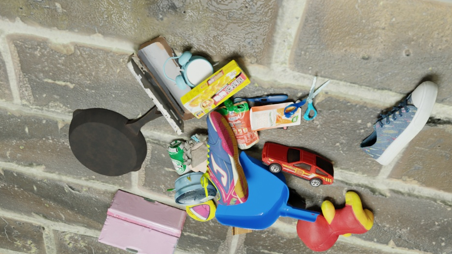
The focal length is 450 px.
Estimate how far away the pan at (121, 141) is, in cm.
121.1
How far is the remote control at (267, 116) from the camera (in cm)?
110.0
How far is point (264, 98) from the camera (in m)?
1.057
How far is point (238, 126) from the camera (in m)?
1.076
